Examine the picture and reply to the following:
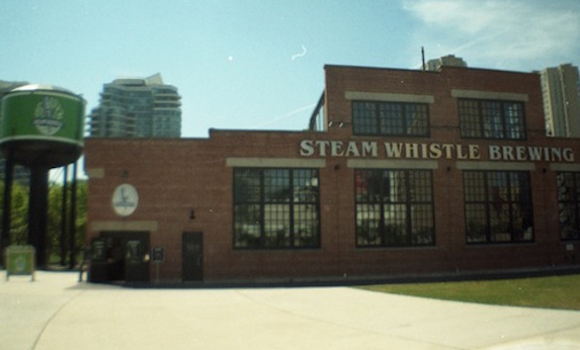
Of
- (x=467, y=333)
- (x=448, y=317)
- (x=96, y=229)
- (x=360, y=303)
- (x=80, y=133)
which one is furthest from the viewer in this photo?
(x=80, y=133)

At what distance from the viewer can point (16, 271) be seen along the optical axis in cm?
2145

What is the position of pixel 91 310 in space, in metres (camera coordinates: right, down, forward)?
(-5.87, 4.00, 12.74)

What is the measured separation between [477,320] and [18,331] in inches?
416

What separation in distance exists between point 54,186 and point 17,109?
25.5 m

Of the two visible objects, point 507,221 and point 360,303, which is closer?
point 360,303

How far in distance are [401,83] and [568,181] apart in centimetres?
1234

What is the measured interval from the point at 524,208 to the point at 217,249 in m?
17.7

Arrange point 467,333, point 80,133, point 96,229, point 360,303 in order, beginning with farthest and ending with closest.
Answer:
point 80,133
point 96,229
point 360,303
point 467,333

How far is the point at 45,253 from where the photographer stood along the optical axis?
3291cm

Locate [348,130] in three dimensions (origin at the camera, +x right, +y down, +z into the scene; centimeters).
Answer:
(312, -234, 2303)

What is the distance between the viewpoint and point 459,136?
961 inches

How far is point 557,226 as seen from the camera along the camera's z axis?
83.4ft

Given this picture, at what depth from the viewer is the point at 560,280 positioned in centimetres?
1798

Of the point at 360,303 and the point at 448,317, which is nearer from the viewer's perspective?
the point at 448,317

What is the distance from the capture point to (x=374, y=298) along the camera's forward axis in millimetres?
14338

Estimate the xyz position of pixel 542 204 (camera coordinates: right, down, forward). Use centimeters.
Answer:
(1464, 173, 2537)

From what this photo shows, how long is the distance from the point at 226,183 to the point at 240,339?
13.1 meters

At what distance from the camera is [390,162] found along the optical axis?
913 inches

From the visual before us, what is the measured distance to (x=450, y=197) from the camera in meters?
23.7

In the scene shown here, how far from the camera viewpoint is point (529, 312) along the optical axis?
433 inches

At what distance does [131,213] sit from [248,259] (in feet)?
20.1

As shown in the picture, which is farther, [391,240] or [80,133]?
[80,133]
